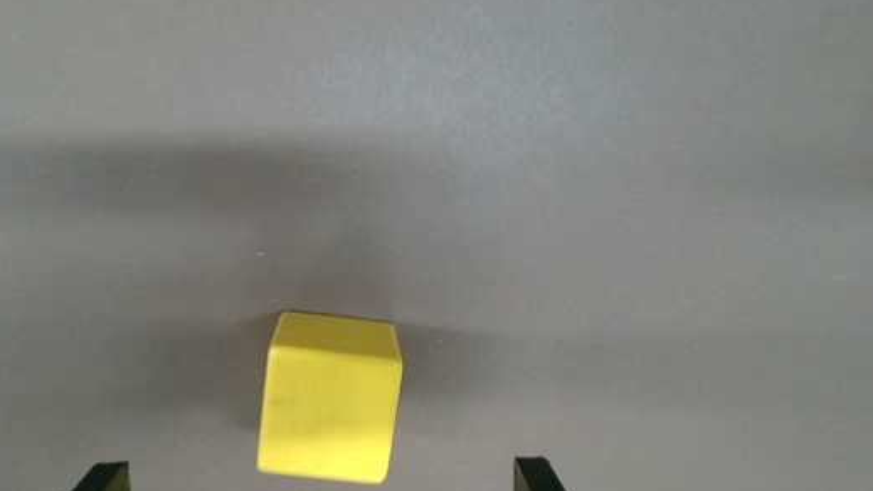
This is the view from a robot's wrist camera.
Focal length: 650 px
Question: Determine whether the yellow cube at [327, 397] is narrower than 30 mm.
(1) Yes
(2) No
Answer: (2) No

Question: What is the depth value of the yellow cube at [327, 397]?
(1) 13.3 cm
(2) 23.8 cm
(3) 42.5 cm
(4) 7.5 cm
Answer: (2) 23.8 cm

